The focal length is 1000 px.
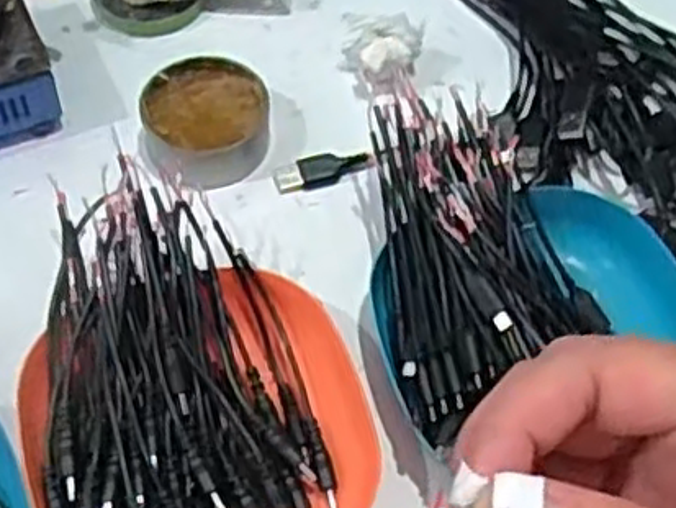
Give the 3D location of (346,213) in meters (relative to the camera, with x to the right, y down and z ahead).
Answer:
(0.004, -0.020, 0.501)

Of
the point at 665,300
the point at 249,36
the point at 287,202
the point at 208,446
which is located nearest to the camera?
the point at 208,446

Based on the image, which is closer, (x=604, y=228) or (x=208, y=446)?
(x=208, y=446)

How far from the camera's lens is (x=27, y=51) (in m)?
0.493

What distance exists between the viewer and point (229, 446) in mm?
405

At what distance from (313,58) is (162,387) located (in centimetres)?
22.3

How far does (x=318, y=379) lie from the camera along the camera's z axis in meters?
0.431

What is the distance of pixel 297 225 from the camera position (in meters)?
0.494

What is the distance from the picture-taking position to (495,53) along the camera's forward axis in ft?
1.831

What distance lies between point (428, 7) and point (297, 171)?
14.0cm

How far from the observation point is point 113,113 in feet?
1.737

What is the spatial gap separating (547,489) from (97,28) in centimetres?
42.7

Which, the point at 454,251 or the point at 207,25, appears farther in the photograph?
the point at 207,25

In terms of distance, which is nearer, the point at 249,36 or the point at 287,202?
the point at 287,202

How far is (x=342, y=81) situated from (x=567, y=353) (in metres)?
0.344

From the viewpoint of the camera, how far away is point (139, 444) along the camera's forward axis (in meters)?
0.394

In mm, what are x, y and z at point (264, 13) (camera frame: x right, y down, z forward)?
(-42, -135, 573)

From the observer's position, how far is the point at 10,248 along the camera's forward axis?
48.5 centimetres

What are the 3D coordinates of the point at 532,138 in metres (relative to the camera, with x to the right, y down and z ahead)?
(0.098, -0.058, 0.521)

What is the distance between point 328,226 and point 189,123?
0.283 feet

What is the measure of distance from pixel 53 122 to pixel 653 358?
37.3 cm

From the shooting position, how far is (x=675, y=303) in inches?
17.76

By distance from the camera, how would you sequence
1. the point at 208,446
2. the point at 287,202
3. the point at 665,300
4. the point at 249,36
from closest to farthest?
the point at 208,446 → the point at 665,300 → the point at 287,202 → the point at 249,36
